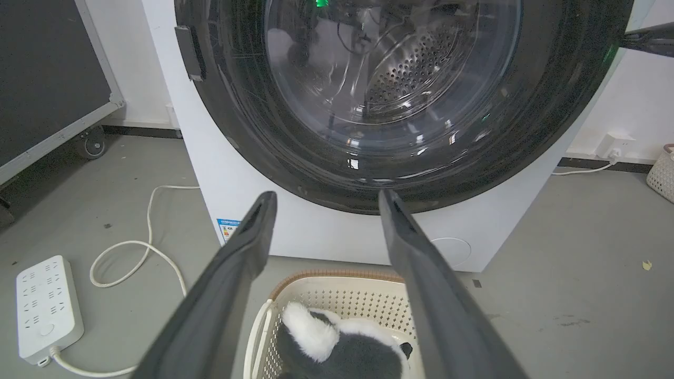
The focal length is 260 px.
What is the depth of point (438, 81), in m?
0.37
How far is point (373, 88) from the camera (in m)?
0.38
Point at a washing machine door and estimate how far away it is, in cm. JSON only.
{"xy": [295, 157], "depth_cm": 38.2}
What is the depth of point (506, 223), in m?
0.47
